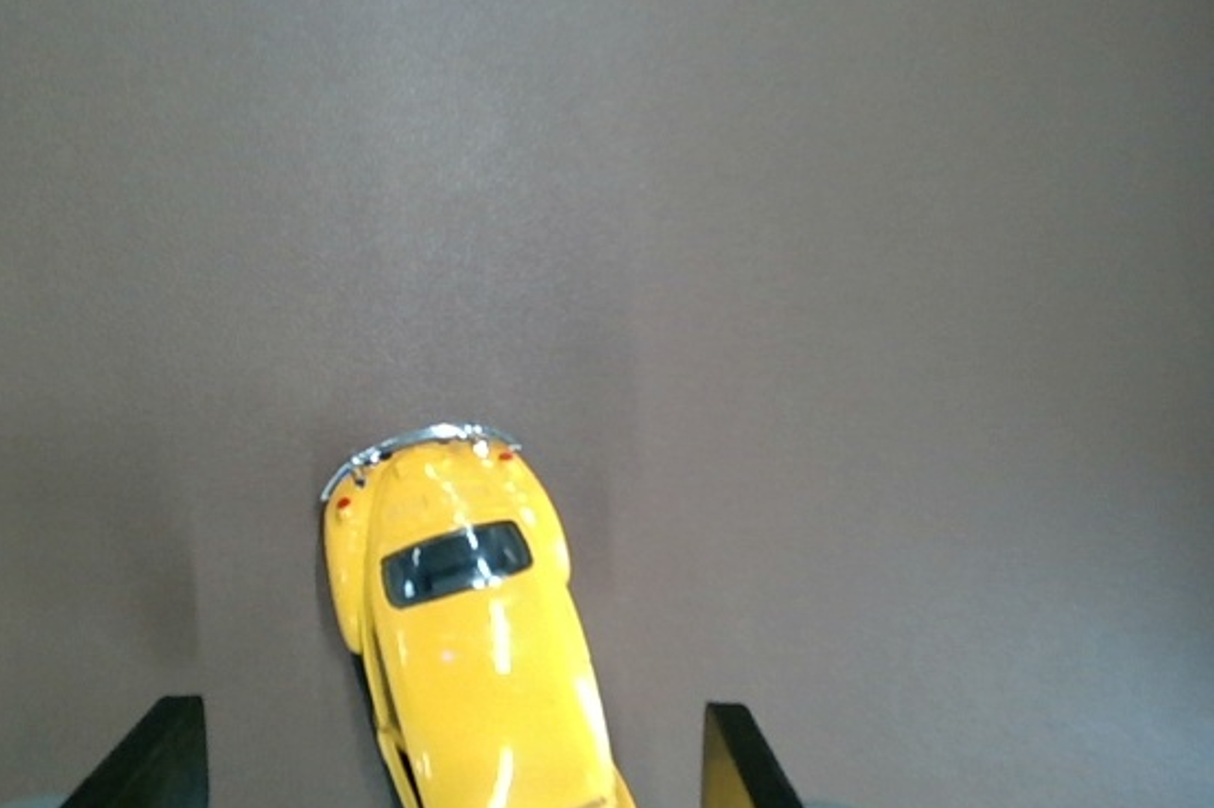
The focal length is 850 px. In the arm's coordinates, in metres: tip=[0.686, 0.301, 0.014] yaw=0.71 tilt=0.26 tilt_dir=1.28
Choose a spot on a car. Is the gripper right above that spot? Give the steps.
Car: pixel (470, 653)
Where the gripper would land: (462, 721)
Offset right in the picture ≈ 0.000 m
Offset up in the picture ≈ 0.016 m
Picture right, in the arm's axes = (cos(yaw), sin(yaw)) = (cos(0.71), sin(0.71)) = (0.758, 0.652)
Picture up, in the arm's axes = (-sin(yaw), cos(yaw)) = (-0.652, 0.758)
Move = offset right * picture right + offset up * picture up = 0.000 * (0.758, 0.652) + 0.016 * (-0.652, 0.758) = (-0.010, 0.012) m
Goal = tip + move = (0.686, 0.301) + (-0.010, 0.012) = (0.676, 0.313) m
Length of the move = sqrt((-0.010)^2 + 0.012^2) = 0.016 m
Lined up (within 0.02 m)? 0.016 < 0.02, so yes
